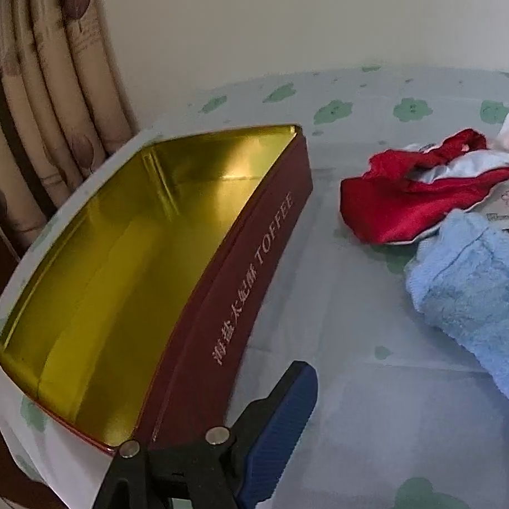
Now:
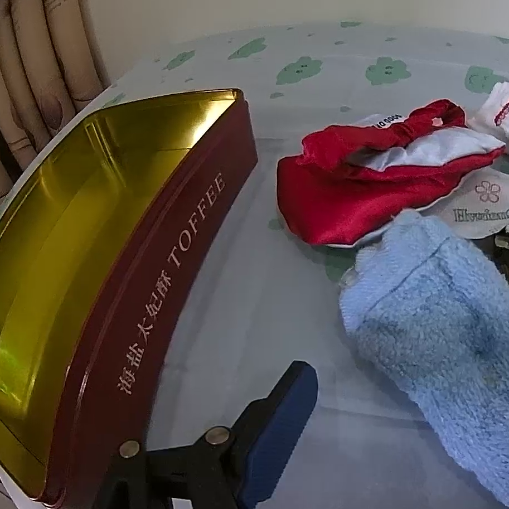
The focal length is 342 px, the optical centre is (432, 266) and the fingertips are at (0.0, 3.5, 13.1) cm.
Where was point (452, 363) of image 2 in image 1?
[499, 316]
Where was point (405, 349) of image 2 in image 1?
[462, 306]
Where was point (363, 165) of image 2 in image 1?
[416, 180]
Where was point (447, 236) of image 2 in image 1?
[487, 226]
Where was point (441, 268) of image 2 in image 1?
[485, 246]
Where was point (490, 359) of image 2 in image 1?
out of view
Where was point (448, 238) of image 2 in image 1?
[488, 227]
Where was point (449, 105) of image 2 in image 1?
[473, 133]
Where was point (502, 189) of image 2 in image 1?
out of view
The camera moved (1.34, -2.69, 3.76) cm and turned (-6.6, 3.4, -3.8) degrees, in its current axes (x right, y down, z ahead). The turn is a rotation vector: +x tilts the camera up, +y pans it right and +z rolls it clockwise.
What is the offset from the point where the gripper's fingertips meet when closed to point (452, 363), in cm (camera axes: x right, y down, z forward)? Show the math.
Match in image 1: (499, 316)
Lens distortion: small
Corrected for the turn = (499, 316) rotated by (6.6, -3.4, 3.8) degrees = (475, 280)
Disparity in y = 280 - 363 = -83 px
Pixels from centre = 280 - 266 = 14 px
Depth = (focal length × move down - pixels from centre × move ahead) / disparity = (342 × (-2.69) - 14 × 3.76) / (-83) = (-919.98 - 52.64) / (-83) = -972.62 / (-83) = 11.7 cm
Right of the camera = (x - centre x) × depth / focal length = (452 - 432) × 11.7 / 342 = 0.7 cm
Down from the camera = (y - centre y) × depth / focal length = (363 - 266) × 11.7 / 342 = 3.3 cm
From the fingertips = (right, down, depth) - fingertips = (0.7, 3.3, 11.7) - (0.0, 3.5, 13.1) = (0.7, -0.2, -1.4) cm
Between the fingers? yes
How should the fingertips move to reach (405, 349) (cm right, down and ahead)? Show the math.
Match in image 1: (462, 306)
Lens distortion: small
Corrected for the turn = (462, 306) rotated by (6.6, -3.4, 3.8) degrees = (440, 268)
Disparity in y = 268 - 349 = -81 px
Pixels from centre = 268 - 266 = 2 px
Depth = (focal length × move down - pixels from centre × move ahead) / disparity = (342 × (-2.69) - 2 × 3.76) / (-81) = (-919.98 - 7.52) / (-81) = -927.5 / (-81) = 11.5 cm
Right of the camera = (x - centre x) × depth / focal length = (405 - 432) × 11.5 / 342 = -0.9 cm
Down from the camera = (y - centre y) × depth / focal length = (349 - 266) × 11.5 / 342 = 2.8 cm
From the fingertips = (right, down, depth) - fingertips = (-0.9, 2.8, 11.5) - (0.0, 3.5, 13.1) = (-0.9, -0.7, -1.6) cm
Between the fingers? yes
